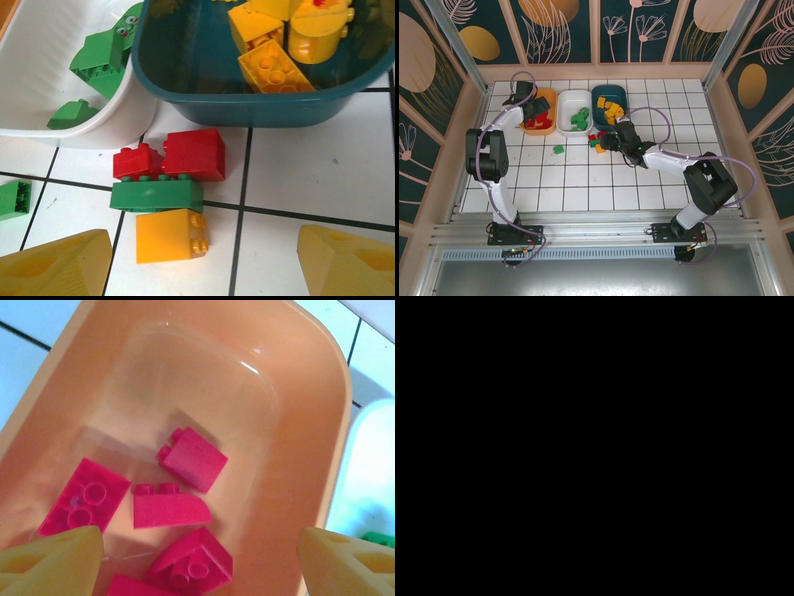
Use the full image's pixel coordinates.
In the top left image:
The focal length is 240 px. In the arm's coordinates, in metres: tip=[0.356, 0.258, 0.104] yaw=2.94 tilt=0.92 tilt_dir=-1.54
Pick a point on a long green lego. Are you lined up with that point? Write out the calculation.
Long green lego: pixel (157, 194)
Where the gripper would land if lowered vertically: (240, 248)
Gap right in the image ~ -0.050 m
Gap up in the image ~ 0.036 m
Image right, in the arm's axes = (cos(yaw), sin(yaw)) = (cos(2.94), sin(2.94)) = (-0.980, 0.200)
Image up, in the arm's axes = (-sin(yaw), cos(yaw)) = (-0.200, -0.980)
Move = gap right * image right + gap up * image up = -0.050 * (-0.980, 0.200) + 0.036 * (-0.200, -0.980) = (0.042, -0.045) m
Goal = tip + move = (0.356, 0.258) + (0.042, -0.045) = (0.398, 0.213) m
Distance to move = sqrt(0.042**2 + (-0.045)**2) = 0.062 m
Lined up (within 0.02 m)? 0.062 >= 0.02, so no
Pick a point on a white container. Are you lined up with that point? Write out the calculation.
White container: pixel (92, 132)
Where the gripper would land if lowered vertically: (240, 248)
Gap right in the image ~ -0.093 m
Gap up in the image ~ 0.080 m
Image right, in the arm's axes = (cos(yaw), sin(yaw)) = (cos(2.94), sin(2.94)) = (-0.980, 0.200)
Image up, in the arm's axes = (-sin(yaw), cos(yaw)) = (-0.200, -0.980)
Move = gap right * image right + gap up * image up = -0.093 * (-0.980, 0.200) + 0.080 * (-0.200, -0.980) = (0.075, -0.097) m
Goal = tip + move = (0.356, 0.258) + (0.075, -0.097) = (0.431, 0.161) m
Distance to move = sqrt(0.075**2 + (-0.097)**2) = 0.123 m
Lined up (within 0.02 m)? 0.123 >= 0.02, so no
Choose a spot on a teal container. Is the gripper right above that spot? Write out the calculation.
Teal container: pixel (265, 108)
Where the gripper would land if lowered vertically: (240, 248)
Gap right in the image ~ 0.031 m
Gap up in the image ~ 0.074 m
Image right, in the arm's axes = (cos(yaw), sin(yaw)) = (cos(2.94), sin(2.94)) = (-0.980, 0.200)
Image up, in the arm's axes = (-sin(yaw), cos(yaw)) = (-0.200, -0.980)
Move = gap right * image right + gap up * image up = 0.031 * (-0.980, 0.200) + 0.074 * (-0.200, -0.980) = (-0.045, -0.066) m
Goal = tip + move = (0.356, 0.258) + (-0.045, -0.066) = (0.311, 0.192) m
Distance to move = sqrt((-0.045)**2 + (-0.066)**2) = 0.080 m
Lined up (within 0.02 m)? 0.080 >= 0.02, so no
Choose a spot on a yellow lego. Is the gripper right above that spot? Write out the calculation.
Yellow lego: pixel (170, 234)
Where the gripper would land if lowered vertically: (240, 248)
Gap right in the image ~ -0.041 m
Gap up in the image ~ 0.009 m
Image right, in the arm's axes = (cos(yaw), sin(yaw)) = (cos(2.94), sin(2.94)) = (-0.980, 0.200)
Image up, in the arm's axes = (-sin(yaw), cos(yaw)) = (-0.200, -0.980)
Move = gap right * image right + gap up * image up = -0.041 * (-0.980, 0.200) + 0.009 * (-0.200, -0.980) = (0.038, -0.017) m
Goal = tip + move = (0.356, 0.258) + (0.038, -0.017) = (0.394, 0.241) m
Distance to move = sqrt(0.038**2 + (-0.017)**2) = 0.042 m
Lined up (within 0.02 m)? 0.042 >= 0.02, so no
